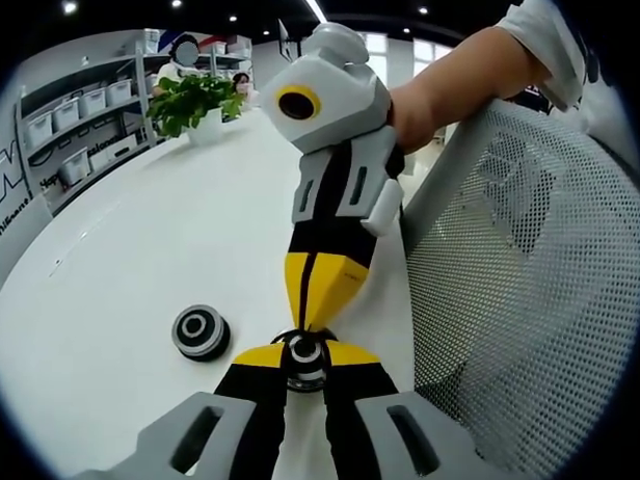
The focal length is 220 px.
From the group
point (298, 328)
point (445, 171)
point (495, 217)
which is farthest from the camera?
point (445, 171)

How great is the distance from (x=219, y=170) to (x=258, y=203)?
19.7cm

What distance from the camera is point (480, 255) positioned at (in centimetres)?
15.3

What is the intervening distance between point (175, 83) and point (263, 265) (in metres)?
0.81

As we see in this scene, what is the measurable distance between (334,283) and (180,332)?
0.374 feet

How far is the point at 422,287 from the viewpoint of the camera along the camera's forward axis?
20.2cm

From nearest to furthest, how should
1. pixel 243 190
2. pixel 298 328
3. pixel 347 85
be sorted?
pixel 347 85 < pixel 298 328 < pixel 243 190

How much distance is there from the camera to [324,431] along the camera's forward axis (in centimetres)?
9.2

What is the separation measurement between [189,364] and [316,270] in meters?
0.12

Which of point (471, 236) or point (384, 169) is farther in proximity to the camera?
point (471, 236)

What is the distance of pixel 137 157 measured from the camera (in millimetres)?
780

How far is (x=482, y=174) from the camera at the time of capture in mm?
167

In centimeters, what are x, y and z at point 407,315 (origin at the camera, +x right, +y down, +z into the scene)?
(7.0, 5.9, 15.7)

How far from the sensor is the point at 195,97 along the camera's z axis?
0.52 metres

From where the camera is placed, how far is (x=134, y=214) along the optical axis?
11.73 inches

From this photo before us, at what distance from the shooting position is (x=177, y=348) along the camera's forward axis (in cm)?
12.9

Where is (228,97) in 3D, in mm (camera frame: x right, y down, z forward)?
(-314, -495, 593)

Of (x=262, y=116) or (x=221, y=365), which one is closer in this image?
(x=221, y=365)

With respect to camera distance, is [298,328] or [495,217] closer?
[298,328]

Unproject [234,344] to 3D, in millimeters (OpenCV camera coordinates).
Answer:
(-62, 75, 137)

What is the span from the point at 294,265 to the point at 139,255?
22.9cm

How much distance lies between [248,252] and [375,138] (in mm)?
159

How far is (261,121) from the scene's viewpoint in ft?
3.13
